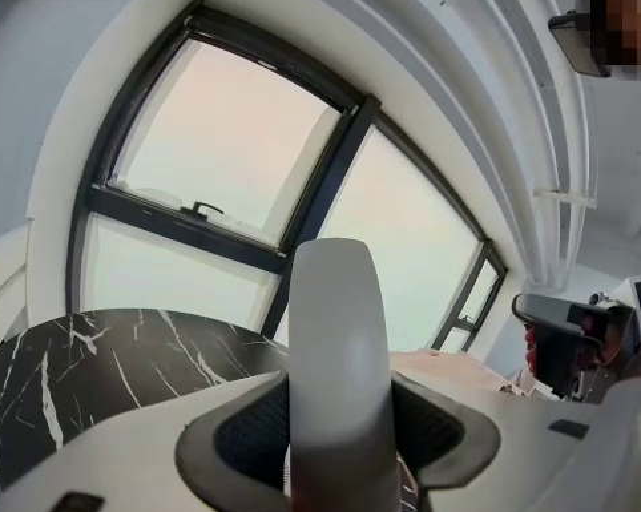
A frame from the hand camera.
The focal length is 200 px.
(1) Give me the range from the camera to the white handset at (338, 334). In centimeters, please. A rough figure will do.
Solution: Depth: 9 cm.
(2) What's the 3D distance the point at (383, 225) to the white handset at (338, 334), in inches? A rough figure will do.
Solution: roughly 44 in
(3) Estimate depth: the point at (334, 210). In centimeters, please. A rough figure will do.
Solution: I'd say 101 cm.
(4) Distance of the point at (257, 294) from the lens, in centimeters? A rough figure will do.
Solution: Roughly 95 cm.
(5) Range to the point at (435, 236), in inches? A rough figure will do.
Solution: The camera is 52 in from the point at (435, 236).
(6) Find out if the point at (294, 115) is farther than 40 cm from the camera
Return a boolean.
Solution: True
